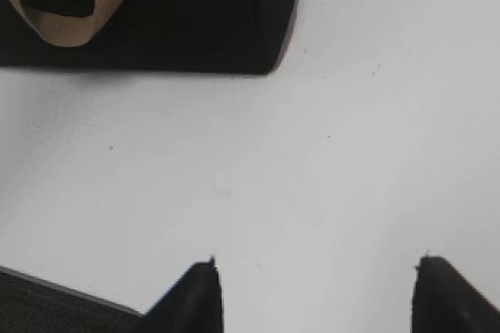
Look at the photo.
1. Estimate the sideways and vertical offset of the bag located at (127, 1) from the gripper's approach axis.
12 cm to the left, then 3 cm up
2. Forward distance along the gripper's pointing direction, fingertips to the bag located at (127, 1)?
29 cm
